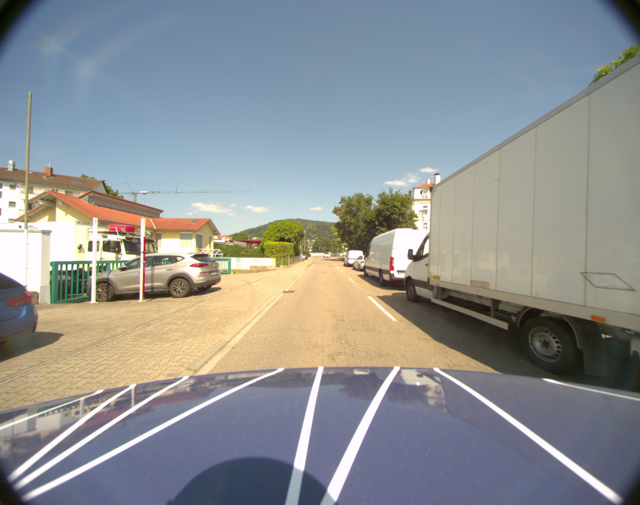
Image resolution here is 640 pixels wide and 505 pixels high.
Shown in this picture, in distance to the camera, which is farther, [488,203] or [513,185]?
[488,203]

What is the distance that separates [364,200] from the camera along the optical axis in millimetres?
42751

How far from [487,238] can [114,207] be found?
42.0 meters

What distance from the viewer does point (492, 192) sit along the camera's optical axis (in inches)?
143

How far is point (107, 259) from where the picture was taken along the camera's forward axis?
34.3ft

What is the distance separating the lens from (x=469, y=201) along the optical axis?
419 centimetres

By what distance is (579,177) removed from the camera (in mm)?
2418

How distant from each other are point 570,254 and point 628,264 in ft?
1.54

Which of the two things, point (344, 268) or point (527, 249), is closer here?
point (527, 249)

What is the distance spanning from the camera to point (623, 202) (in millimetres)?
2051

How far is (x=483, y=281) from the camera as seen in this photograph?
3.75 metres

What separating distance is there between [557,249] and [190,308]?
796 centimetres

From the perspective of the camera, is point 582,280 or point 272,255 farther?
point 272,255

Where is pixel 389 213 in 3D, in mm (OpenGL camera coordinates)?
(7490, 4557, -24772)

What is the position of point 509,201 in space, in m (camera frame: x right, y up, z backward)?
(2.75, 0.78, -3.29)

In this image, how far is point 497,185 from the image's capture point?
3.53 m

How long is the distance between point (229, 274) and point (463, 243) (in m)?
20.5

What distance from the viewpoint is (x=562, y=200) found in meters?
2.56

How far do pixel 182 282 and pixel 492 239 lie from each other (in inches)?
355

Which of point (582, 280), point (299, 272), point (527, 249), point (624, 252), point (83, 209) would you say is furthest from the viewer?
point (83, 209)

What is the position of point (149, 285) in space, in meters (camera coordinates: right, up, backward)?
(-5.91, -1.04, -7.74)

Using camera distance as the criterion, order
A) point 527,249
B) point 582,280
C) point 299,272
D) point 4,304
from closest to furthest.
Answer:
1. point 582,280
2. point 527,249
3. point 4,304
4. point 299,272

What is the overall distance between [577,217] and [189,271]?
30.3 feet
